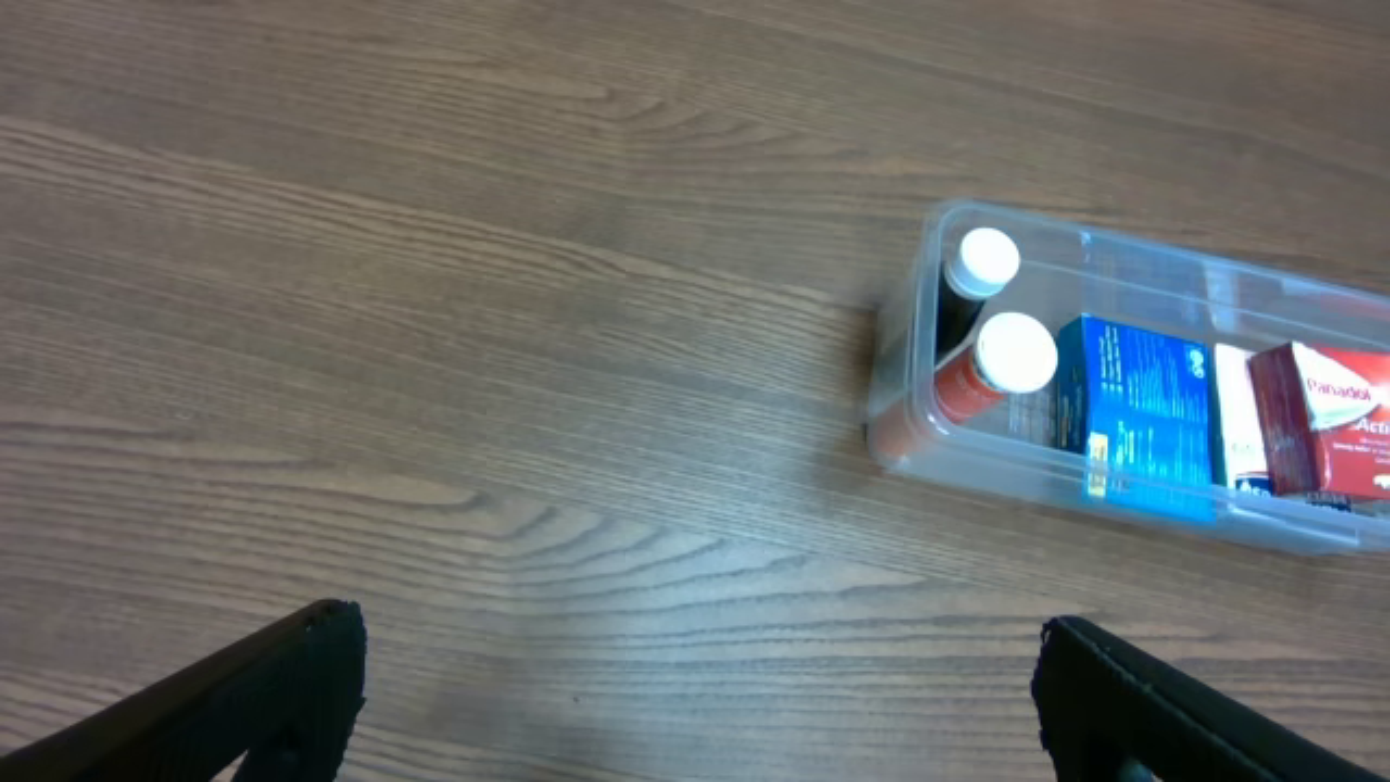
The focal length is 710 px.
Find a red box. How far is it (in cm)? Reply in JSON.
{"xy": [1319, 383], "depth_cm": 38.7}
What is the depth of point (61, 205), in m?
0.398
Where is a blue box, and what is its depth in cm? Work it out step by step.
Pixel: (1132, 370)
Opposite edges: (1058, 419), (1208, 419)
Size in pixels = 1208 - 1058 = 150 px
Physical size ≈ 8.5 cm
Depth = focal length × physical size / size in pixels = 710 × 8.5 / 150 = 40.2 cm
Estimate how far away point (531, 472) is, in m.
0.385
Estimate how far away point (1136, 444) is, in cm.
40.2
